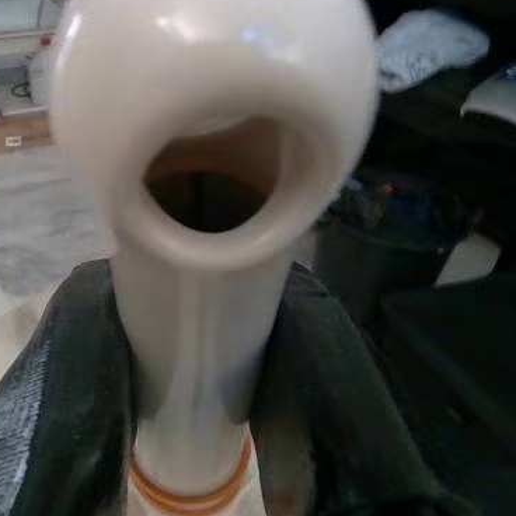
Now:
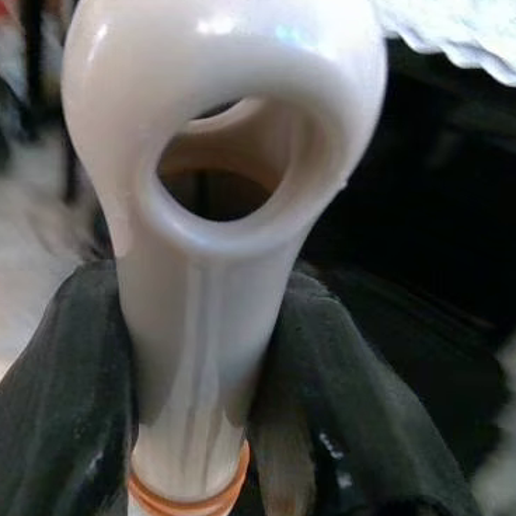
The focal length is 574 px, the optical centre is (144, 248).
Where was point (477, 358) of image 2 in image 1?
out of view
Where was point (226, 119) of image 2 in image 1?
moved
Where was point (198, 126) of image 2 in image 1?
moved
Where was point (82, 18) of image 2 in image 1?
moved
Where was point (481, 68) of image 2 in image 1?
out of view
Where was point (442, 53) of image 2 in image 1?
out of view
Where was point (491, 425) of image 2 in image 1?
out of view
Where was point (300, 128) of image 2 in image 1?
on the gripper
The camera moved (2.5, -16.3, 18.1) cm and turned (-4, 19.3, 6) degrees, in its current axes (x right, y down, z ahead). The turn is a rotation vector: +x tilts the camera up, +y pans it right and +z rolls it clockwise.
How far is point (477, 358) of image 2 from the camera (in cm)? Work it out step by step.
In image 1: out of view, so can't triangulate
Depth by eye ≈ 93.5 cm
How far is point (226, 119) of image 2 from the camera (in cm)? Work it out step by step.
In image 1: it moved, so can't triangulate
Depth by eye ≈ 6.8 cm
